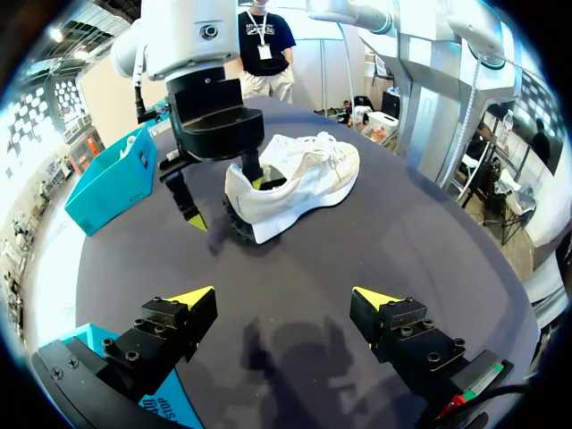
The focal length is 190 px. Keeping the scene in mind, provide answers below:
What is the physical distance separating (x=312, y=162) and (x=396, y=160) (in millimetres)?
310

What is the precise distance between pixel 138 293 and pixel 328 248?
1.140 ft

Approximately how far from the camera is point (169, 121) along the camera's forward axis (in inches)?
49.08

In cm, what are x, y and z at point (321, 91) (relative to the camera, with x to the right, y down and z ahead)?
(51.9, -179.3, 219.4)

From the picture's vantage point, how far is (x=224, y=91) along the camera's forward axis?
143 mm

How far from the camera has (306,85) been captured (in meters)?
2.062

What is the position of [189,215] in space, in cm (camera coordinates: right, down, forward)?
(-11.7, -0.4, 21.1)

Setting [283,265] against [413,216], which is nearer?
[283,265]

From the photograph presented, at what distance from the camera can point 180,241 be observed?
1.045ft

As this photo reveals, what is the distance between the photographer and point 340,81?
2149 millimetres

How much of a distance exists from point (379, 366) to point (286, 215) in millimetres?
264

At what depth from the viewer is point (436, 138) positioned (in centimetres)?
49.9

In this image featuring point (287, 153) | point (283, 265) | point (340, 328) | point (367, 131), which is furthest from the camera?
point (367, 131)

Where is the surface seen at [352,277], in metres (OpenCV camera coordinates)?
(0.097, 0.084, 0.250)

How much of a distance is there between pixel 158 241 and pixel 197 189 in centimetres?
15.6

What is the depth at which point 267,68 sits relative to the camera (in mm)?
1068

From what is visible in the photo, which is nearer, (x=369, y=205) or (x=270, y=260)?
(x=270, y=260)

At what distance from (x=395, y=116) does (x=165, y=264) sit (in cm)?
276.2

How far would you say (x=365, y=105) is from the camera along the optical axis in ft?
7.251

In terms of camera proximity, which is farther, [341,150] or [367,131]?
[367,131]

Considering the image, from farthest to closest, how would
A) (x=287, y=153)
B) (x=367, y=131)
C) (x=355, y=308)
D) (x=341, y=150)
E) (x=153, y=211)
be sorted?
(x=367, y=131) > (x=153, y=211) > (x=341, y=150) > (x=287, y=153) > (x=355, y=308)

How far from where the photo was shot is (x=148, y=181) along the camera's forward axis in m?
0.443

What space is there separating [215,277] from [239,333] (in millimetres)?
95
